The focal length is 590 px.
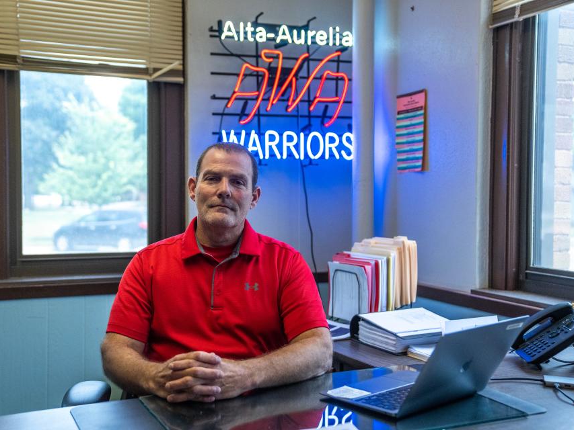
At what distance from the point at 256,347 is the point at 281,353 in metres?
0.28

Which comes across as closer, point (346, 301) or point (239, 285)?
point (239, 285)

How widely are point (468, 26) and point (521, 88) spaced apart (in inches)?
16.4

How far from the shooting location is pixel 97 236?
3.35 m

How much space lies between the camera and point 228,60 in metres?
3.44

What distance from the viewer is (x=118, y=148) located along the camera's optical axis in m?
3.37

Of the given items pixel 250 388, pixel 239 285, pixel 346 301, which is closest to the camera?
pixel 250 388

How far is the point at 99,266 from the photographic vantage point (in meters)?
3.34

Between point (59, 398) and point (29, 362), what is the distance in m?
0.25

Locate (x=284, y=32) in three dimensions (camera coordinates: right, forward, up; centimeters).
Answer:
(-2, 344, 106)

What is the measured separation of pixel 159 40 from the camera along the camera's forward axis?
10.9ft

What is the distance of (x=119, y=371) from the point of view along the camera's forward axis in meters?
1.75

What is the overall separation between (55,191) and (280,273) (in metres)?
1.79

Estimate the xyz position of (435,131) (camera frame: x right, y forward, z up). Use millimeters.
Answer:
(796, 3189, 451)

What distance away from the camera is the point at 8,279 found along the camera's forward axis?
123 inches

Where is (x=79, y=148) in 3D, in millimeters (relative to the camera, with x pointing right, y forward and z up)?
(-1166, 3296, 372)

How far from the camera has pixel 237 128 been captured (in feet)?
11.4

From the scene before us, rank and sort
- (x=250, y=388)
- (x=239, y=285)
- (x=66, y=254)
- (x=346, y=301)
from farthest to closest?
(x=66, y=254) > (x=346, y=301) > (x=239, y=285) > (x=250, y=388)

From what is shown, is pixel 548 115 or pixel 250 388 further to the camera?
pixel 548 115

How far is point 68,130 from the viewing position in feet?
10.7

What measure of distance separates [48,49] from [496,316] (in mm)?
2571

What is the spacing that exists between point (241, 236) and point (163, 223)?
140 centimetres

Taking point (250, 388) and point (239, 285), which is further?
point (239, 285)
